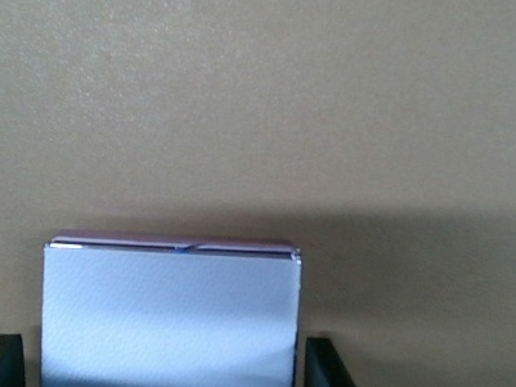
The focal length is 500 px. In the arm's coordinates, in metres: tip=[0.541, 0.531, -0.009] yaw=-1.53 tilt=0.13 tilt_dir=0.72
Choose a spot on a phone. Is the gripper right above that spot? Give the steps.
Phone: at (167, 354)
Going straight down, the gripper lands at: (169, 351)
Offset right in the image ≈ 0.003 m
Offset up in the image ≈ 0.010 m
Image right, in the arm's axes = (cos(yaw), sin(yaw)) = (cos(-1.53), sin(-1.53)) = (0.041, -0.999)
Image up, in the arm's axes = (-sin(yaw), cos(yaw)) = (0.999, 0.041)
Move = offset right × image right + offset up × image up = 0.003 × (0.041, -0.999) + 0.010 × (0.999, 0.041) = (0.010, -0.003) m
Target = tip + move = (0.541, 0.531) + (0.010, -0.003) = (0.551, 0.528) m
Distance to move = √(0.010² + (-0.003)²) = 0.010 m
Lined up (within 0.02 m)? 0.010 < 0.02, so yes
